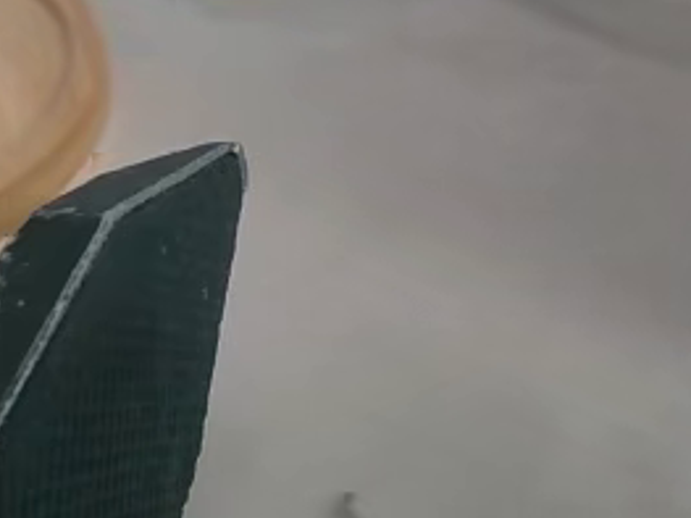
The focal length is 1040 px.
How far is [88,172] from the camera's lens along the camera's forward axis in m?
0.24

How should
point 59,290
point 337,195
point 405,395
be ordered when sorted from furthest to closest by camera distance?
point 337,195
point 405,395
point 59,290

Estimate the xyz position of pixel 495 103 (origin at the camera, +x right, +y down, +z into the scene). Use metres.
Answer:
(0.038, -0.039, 0.258)

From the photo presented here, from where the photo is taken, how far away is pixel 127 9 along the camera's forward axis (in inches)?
11.31

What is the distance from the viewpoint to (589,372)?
201 mm

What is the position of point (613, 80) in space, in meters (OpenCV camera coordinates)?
(0.070, -0.047, 0.266)

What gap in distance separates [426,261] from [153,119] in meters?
0.08

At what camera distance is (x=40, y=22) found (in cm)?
26.8

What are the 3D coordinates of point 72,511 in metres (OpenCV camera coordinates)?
(-0.017, 0.016, 0.071)

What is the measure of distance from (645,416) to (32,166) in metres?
0.14

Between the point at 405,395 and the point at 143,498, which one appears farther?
the point at 405,395

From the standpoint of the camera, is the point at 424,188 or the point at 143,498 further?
the point at 424,188

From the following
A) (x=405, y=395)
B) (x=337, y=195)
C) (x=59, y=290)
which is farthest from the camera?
(x=337, y=195)

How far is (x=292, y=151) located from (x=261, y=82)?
2.8 cm

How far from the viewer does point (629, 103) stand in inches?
10.17

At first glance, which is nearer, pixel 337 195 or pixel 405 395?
pixel 405 395

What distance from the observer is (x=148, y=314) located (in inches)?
3.23

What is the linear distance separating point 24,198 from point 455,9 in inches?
4.99

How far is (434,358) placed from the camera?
0.20 m

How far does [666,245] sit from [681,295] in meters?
0.01

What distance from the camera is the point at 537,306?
212 millimetres

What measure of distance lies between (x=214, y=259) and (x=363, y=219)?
0.14 metres

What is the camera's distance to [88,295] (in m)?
0.07
